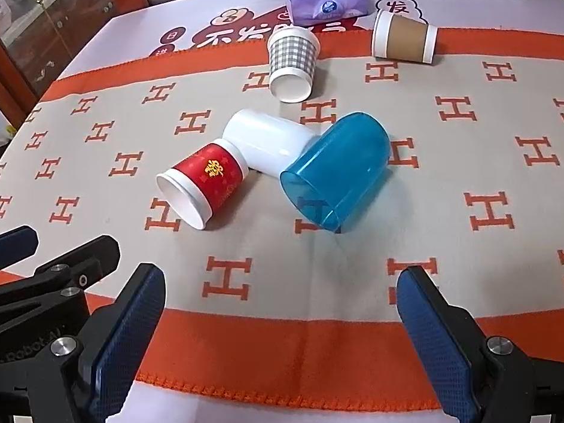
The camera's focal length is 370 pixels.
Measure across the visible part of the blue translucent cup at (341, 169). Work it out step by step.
Real size ≈ 12.2 cm
Edges: (299, 210), (384, 130)
Apparent size = √((384 - 299)² + (210 - 130)²) = 117 px
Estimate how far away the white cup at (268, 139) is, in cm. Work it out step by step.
Real size ≈ 6.3 cm
Edges: (257, 170), (277, 117)
Apparent size = √((277 - 257)² + (170 - 117)²) = 57 px
Distance = focal length · real size / apparent size = 370 · 6.3 / 57 = 40.9 cm
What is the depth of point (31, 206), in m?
0.498
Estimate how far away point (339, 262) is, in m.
0.347
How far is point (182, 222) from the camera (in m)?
0.418
